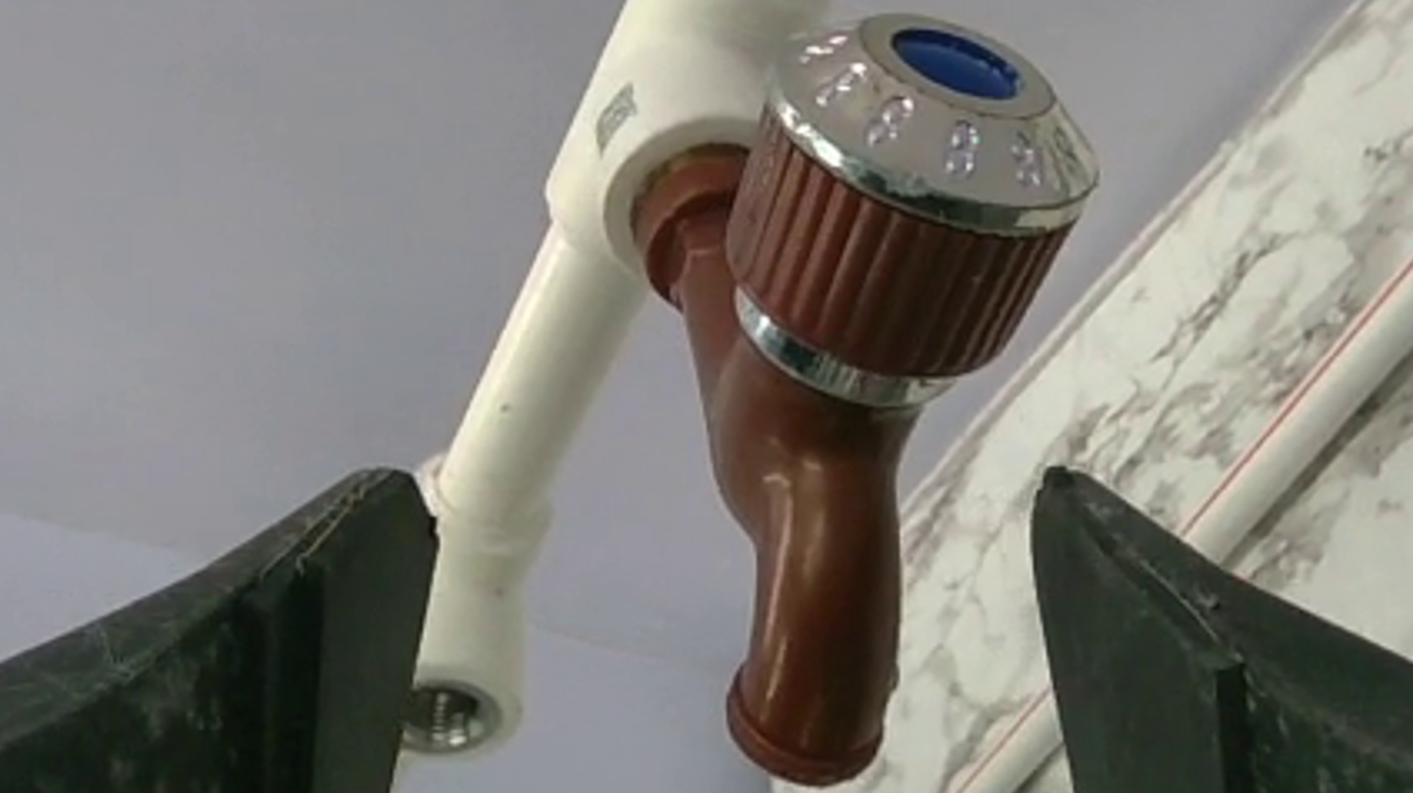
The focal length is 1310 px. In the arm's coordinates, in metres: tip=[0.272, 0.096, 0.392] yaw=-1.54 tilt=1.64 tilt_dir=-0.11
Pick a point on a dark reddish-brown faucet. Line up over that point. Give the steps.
Dark reddish-brown faucet: at (851, 261)
Going straight down, the gripper lands at: (812, 538)
Gap right in the picture: about 0.033 m
Gap up in the picture: about 0.008 m
Picture right, in the arm's axes = (cos(yaw), sin(yaw)) = (cos(-1.54), sin(-1.54)) = (0.031, -1.000)
Picture up, in the arm's axes = (-sin(yaw), cos(yaw)) = (1.000, 0.031)
Move = gap right * picture right + gap up * picture up = 0.033 * (0.031, -1.000) + 0.008 * (1.000, 0.031) = (0.009, -0.033) m
Target = tip + move = (0.272, 0.096) + (0.009, -0.033) = (0.281, 0.063) m
Distance to move = sqrt(0.009^2 + (-0.033)^2) = 0.034 m
Lined up before moving (within 0.02 m)? 0.034 >= 0.02, so no
